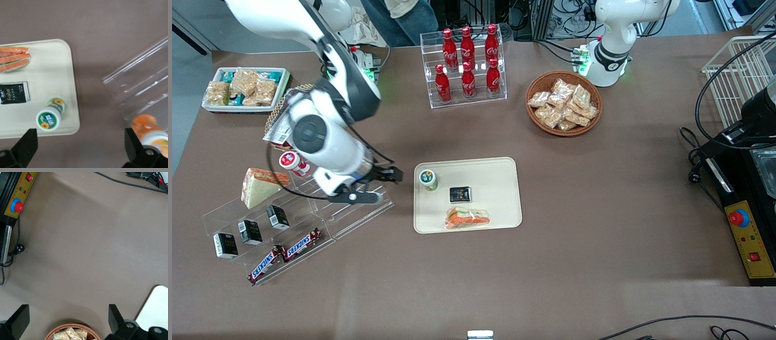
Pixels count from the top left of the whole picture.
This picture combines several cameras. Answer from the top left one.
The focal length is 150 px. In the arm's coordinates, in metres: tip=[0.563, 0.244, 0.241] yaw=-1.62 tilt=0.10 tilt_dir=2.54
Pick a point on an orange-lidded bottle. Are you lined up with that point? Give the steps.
Orange-lidded bottle: at (155, 137)
Going straight down, the gripper lands at: (93, 78)
Error right in the picture ~ 0.109 m
Error up in the picture ~ -0.062 m
Picture right, in the arm's axes = (cos(yaw), sin(yaw)) = (cos(-1.62), sin(-1.62)) = (-0.049, -0.999)
Picture up, in the arm's axes = (-sin(yaw), cos(yaw)) = (0.999, -0.049)
Move = error right * picture right + error up * picture up = 0.109 * (-0.049, -0.999) + (-0.062) * (0.999, -0.049) = (-0.067, -0.106) m
Goal = tip + move = (0.563, 0.244) + (-0.067, -0.106) = (0.496, 0.138) m
Length of the move = sqrt((-0.067)**2 + (-0.106)**2) = 0.125 m
Lined up (within 0.02 m)? 0.125 >= 0.02, so no
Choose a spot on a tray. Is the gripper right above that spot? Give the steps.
Tray: at (43, 70)
Going straight down, the gripper lands at: (93, 78)
Error right in the picture ~ -0.131 m
Error up in the picture ~ 0.025 m
Picture right, in the arm's axes = (cos(yaw), sin(yaw)) = (cos(-1.62), sin(-1.62)) = (-0.049, -0.999)
Picture up, in the arm's axes = (-sin(yaw), cos(yaw)) = (0.999, -0.049)
Move = error right * picture right + error up * picture up = -0.131 * (-0.049, -0.999) + 0.025 * (0.999, -0.049) = (0.031, 0.130) m
Goal = tip + move = (0.563, 0.244) + (0.031, 0.130) = (0.594, 0.374) m
Length of the move = sqrt(0.031**2 + 0.130**2) = 0.134 m
Lined up (within 0.02 m)? 0.134 >= 0.02, so no
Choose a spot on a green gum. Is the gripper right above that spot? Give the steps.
Green gum: at (49, 117)
Going straight down, the gripper lands at: (93, 78)
Error right in the picture ~ -0.097 m
Error up in the picture ~ -0.070 m
Picture right, in the arm's axes = (cos(yaw), sin(yaw)) = (cos(-1.62), sin(-1.62)) = (-0.049, -0.999)
Picture up, in the arm's axes = (-sin(yaw), cos(yaw)) = (0.999, -0.049)
Move = error right * picture right + error up * picture up = -0.097 * (-0.049, -0.999) + (-0.070) * (0.999, -0.049) = (-0.065, 0.100) m
Goal = tip + move = (0.563, 0.244) + (-0.065, 0.100) = (0.498, 0.344) m
Length of the move = sqrt((-0.065)**2 + 0.100**2) = 0.119 m
Lined up (within 0.02 m)? 0.119 >= 0.02, so no
